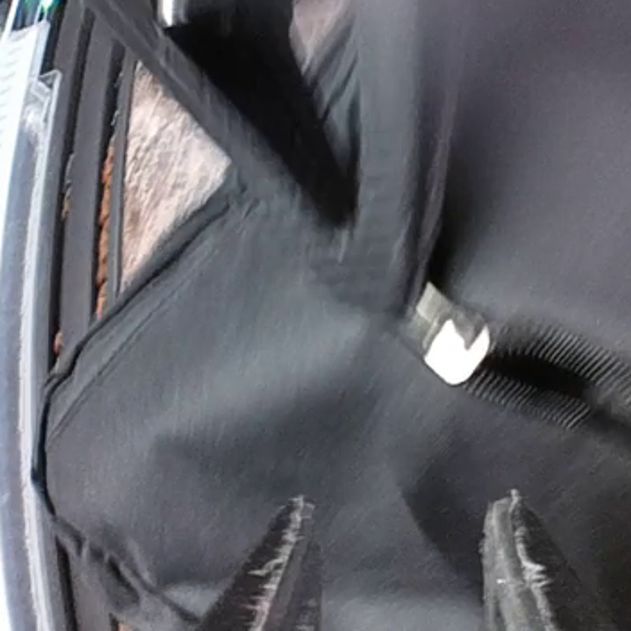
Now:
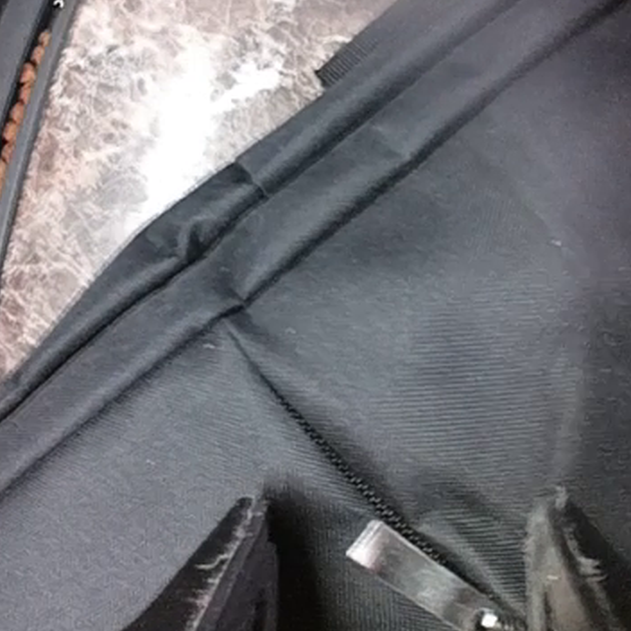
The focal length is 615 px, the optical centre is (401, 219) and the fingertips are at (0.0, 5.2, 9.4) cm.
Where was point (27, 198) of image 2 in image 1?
[128, 246]
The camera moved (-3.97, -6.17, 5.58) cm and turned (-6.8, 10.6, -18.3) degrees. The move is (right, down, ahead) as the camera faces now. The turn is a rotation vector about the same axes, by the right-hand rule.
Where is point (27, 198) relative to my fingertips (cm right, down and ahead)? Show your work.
Match in image 1: (128, 246)
Lens distortion: large, but it mostly cancels out here
Without the rotation = (128, 246) rotated by (6.8, -10.6, 18.3) degrees = (-6, 56)
Disparity in y = 56 - 198 = -142 px
Pixels from centre = 56 - 219 = -163 px
Depth = (focal length · move down - pixels from centre · move ahead) / disparity = (615 · (-6.17) - (-163) · 5.58) / (-142) = (-3794.55 - (-909.54)) / (-142) = -2885.01 / (-142) = 20.3 cm
Right of the camera ≈ -14.1 cm
Down from the camera ≈ -0.8 cm
Offset = (right, down, depth) - fingertips = (-14.1, -0.8, 20.3) - (0.0, 5.2, 9.4) = (-14.1, -6.0, 10.9) cm
Is that point where the fingertips would close? no
